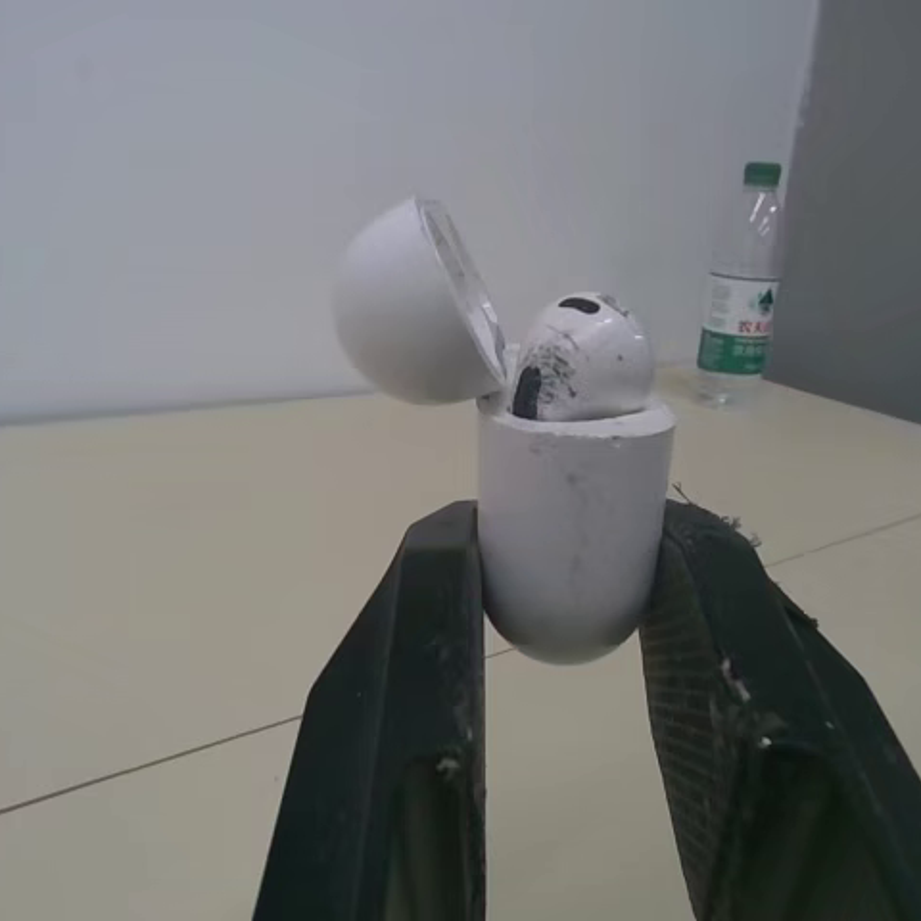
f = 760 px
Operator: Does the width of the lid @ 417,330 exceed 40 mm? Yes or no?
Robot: no
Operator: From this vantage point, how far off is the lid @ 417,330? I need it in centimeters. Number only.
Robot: 7.0
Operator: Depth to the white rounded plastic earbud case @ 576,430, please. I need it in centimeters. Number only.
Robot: 7.3
